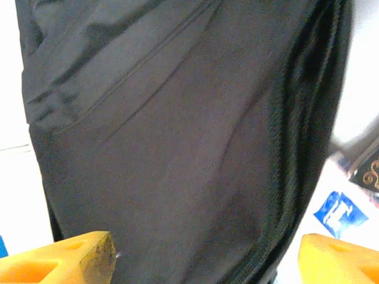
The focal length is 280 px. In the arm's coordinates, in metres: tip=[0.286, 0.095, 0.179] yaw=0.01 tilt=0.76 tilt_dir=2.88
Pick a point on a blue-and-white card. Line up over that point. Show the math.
Blue-and-white card: at (340, 213)
Where the gripper would land: (352, 147)
Error right in the picture ≈ 0.003 m
Error up in the picture ≈ -0.048 m
Picture right, in the arm's axes = (cos(yaw), sin(yaw)) = (cos(0.01), sin(0.01)) = (1.000, 0.010)
Picture up, in the arm's axes = (-sin(yaw), cos(yaw)) = (-0.010, 1.000)
Move = error right · picture right + error up · picture up = 0.003 · (1.000, 0.010) + (-0.048) · (-0.010, 1.000) = (0.003, -0.048) m
Goal = tip + move = (0.286, 0.095) + (0.003, -0.048) = (0.289, 0.047) m
Distance to move = √(0.003² + (-0.048)²) = 0.048 m
Lined up before the move (within 0.02 m)? 0.048 ≥ 0.02, so no
